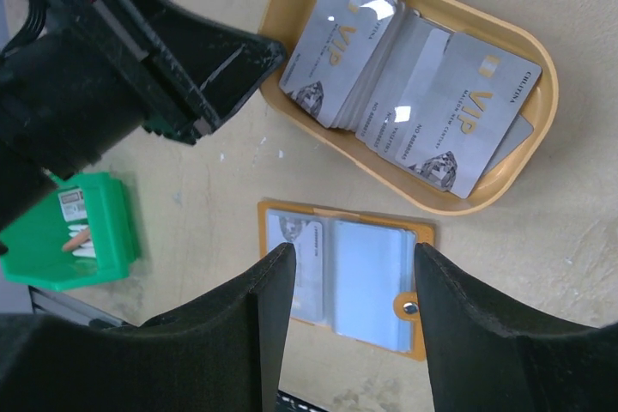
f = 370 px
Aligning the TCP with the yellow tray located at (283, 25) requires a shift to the left.
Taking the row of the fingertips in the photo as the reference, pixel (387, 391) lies below it.
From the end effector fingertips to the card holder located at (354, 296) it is 14.4 cm.
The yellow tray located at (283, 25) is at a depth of 25.2 cm.
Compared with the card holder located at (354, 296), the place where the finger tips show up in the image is higher.
